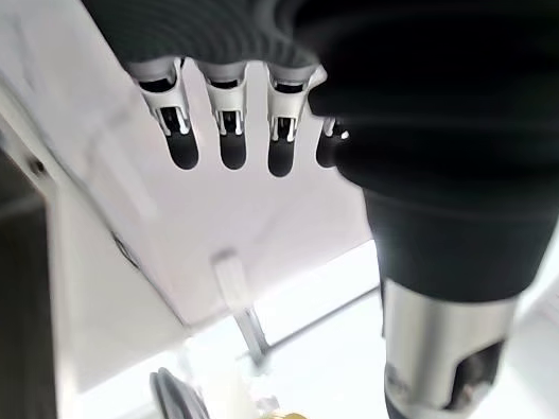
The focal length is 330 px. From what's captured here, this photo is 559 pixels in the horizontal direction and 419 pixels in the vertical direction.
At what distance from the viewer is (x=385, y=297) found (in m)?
0.078

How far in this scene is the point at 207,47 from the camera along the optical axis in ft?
0.273

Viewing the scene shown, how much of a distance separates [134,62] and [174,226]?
0.648m

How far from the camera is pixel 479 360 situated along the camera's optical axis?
0.074 meters

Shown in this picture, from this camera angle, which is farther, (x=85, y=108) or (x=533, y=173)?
(x=85, y=108)

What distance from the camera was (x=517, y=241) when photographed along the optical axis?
61 millimetres

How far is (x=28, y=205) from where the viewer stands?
1.206 ft

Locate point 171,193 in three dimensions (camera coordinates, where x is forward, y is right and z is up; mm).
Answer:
(665, -218, 32)

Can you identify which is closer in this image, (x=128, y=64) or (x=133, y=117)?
(x=128, y=64)

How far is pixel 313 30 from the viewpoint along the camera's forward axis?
0.205 feet

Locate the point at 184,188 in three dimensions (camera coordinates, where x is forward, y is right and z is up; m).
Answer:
(0.673, -0.194, 0.043)

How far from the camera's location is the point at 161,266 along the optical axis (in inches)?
29.80

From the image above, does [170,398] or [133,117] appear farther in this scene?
[133,117]

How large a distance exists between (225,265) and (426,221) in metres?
0.815

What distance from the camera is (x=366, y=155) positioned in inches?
2.45

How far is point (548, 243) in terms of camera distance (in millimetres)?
63

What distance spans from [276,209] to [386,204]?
2.524ft

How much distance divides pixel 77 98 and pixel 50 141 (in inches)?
3.15

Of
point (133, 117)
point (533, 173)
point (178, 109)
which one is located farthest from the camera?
point (133, 117)

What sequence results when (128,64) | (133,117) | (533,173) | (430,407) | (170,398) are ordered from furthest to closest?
(133,117)
(170,398)
(128,64)
(430,407)
(533,173)

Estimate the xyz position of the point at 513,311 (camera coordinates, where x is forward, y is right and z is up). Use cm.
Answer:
(7.0, 5.1, -2.2)

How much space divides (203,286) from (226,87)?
2.574 ft

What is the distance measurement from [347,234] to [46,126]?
811 mm
